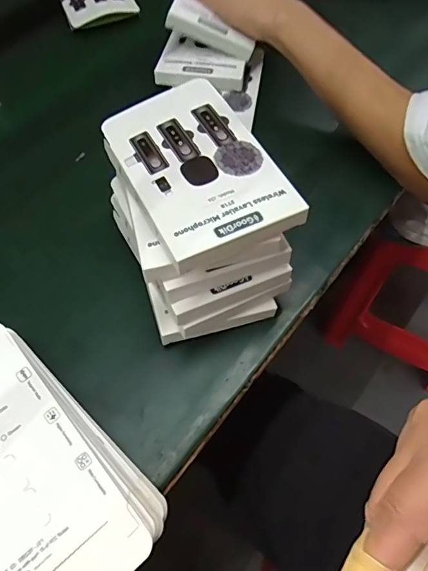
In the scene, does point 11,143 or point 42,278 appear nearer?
point 42,278

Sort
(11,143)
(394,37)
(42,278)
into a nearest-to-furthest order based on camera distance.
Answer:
1. (42,278)
2. (11,143)
3. (394,37)

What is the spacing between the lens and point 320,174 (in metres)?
0.529

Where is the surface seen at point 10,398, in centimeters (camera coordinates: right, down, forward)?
(-14.0, 7.8, 31.0)

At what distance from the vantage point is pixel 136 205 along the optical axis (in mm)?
344

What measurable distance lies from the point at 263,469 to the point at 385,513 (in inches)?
13.51

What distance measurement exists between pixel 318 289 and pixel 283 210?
13.1 cm

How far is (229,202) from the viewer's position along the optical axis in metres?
0.316

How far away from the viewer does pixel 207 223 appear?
30.6cm

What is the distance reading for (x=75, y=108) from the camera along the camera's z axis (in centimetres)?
56.9

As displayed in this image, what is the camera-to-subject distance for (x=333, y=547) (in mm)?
458

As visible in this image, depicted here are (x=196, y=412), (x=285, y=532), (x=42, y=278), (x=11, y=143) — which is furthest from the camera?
(x=11, y=143)

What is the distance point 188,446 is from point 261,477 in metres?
0.190

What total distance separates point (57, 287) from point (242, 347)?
0.183 metres

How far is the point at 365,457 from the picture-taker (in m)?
0.488

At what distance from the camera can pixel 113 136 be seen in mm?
366

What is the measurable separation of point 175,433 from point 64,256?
0.667 feet

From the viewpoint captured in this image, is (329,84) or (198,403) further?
(329,84)

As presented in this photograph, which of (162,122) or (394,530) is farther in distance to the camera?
(162,122)

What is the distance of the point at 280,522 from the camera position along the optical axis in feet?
1.591

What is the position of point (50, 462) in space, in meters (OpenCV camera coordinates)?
(-0.104, 0.113, 0.288)

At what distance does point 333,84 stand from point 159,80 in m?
0.199

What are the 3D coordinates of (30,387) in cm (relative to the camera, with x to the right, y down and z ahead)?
(-12.7, 7.0, 31.3)
